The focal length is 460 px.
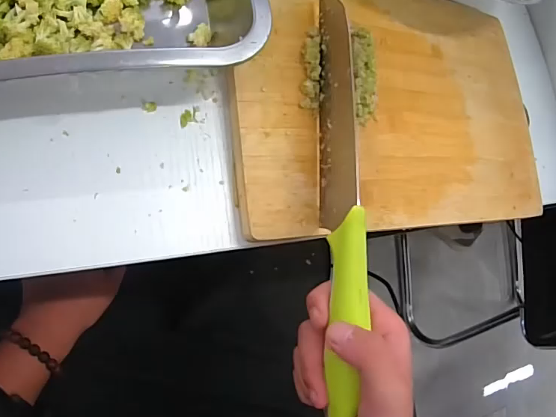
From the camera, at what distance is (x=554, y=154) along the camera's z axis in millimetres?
504

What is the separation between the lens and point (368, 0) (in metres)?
0.361

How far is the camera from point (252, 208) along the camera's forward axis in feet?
0.950

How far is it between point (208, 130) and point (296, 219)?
0.084 metres

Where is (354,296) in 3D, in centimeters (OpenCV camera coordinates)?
(4.4, 5.0, 25.6)

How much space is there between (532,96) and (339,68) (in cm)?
36.4

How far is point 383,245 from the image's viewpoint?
4.036ft

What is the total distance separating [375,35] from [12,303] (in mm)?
396

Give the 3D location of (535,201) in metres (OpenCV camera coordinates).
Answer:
(0.257, -0.010, 0.409)

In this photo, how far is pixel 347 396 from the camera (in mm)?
244

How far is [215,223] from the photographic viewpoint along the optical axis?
296mm

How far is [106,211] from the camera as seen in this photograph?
10.60 inches

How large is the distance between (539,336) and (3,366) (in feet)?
3.317

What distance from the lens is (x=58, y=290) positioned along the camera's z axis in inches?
14.51

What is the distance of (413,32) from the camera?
373mm

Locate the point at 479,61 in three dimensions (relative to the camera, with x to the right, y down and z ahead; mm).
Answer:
(197, -144, 403)
